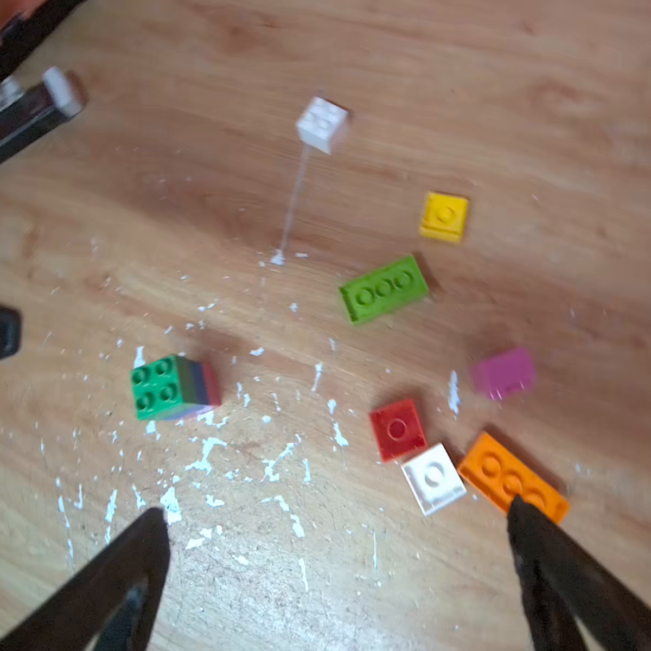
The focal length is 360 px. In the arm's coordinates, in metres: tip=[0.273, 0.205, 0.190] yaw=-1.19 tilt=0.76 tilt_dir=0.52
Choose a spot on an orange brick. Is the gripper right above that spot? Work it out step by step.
Orange brick: at (497, 473)
Where the gripper would land: (373, 467)
Error right in the picture ≈ 0.082 m
Error up in the picture ≈ -0.002 m
Picture right, in the arm's axes = (cos(yaw), sin(yaw)) = (cos(-1.19), sin(-1.19)) = (0.372, -0.928)
Picture up, in the arm's axes = (-sin(yaw), cos(yaw)) = (0.928, 0.372)
Move = error right × picture right + error up × picture up = 0.082 × (0.372, -0.928) + (-0.002) × (0.928, 0.372) = (0.029, -0.077) m
Target = tip + move = (0.273, 0.205) + (0.029, -0.077) = (0.302, 0.128) m
Distance to move = √(0.029² + (-0.077)²) = 0.082 m
Lined up (within 0.02 m)? 0.082 ≥ 0.02, so no
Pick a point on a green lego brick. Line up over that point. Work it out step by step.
Green lego brick: at (374, 294)
Where the gripper would land: (373, 467)
Error right in the picture ≈ 0.003 m
Error up in the picture ≈ 0.120 m
Picture right, in the arm's axes = (cos(yaw), sin(yaw)) = (cos(-1.19), sin(-1.19)) = (0.372, -0.928)
Picture up, in the arm's axes = (-sin(yaw), cos(yaw)) = (0.928, 0.372)
Move = error right × picture right + error up × picture up = 0.003 × (0.372, -0.928) + 0.120 × (0.928, 0.372) = (0.112, 0.042) m
Target = tip + move = (0.273, 0.205) + (0.112, 0.042) = (0.385, 0.247) m
Distance to move = √(0.112² + 0.042²) = 0.120 m
Lined up before the move (within 0.02 m)? 0.120 ≥ 0.02, so no
